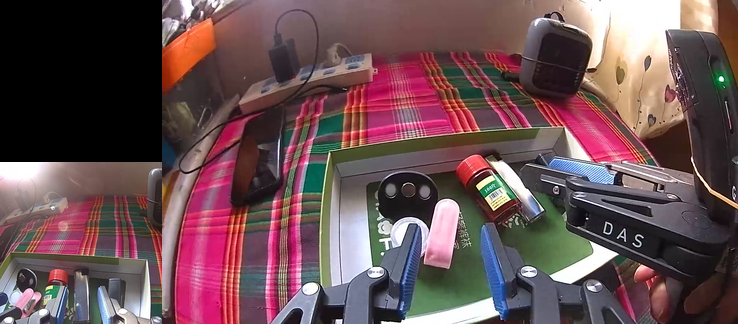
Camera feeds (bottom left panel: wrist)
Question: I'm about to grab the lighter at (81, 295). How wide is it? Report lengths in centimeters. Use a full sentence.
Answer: The physical width of the lighter at (81, 295) comes out to 2.0 cm.

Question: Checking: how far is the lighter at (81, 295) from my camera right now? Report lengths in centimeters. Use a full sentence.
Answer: Seen from the camera, the lighter at (81, 295) lies at a depth of 14.7 cm.

